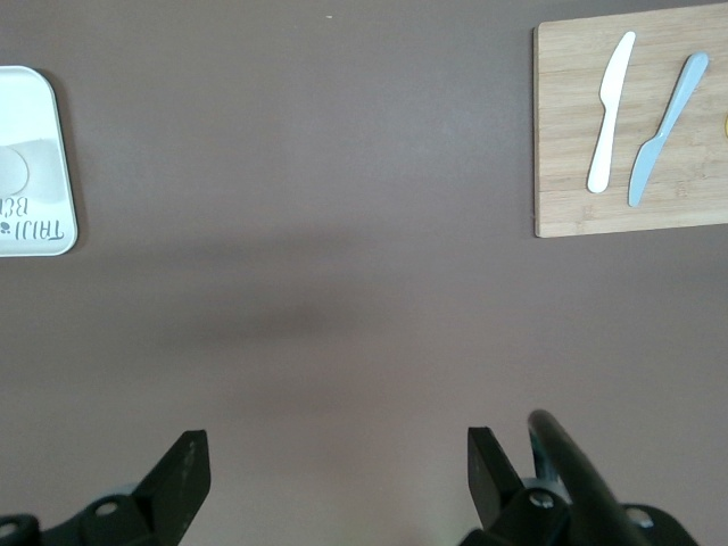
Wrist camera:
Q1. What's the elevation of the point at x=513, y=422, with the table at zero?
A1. 0.0 centimeters

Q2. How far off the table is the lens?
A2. 54.0 centimeters

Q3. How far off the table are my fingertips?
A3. 39.3 centimeters

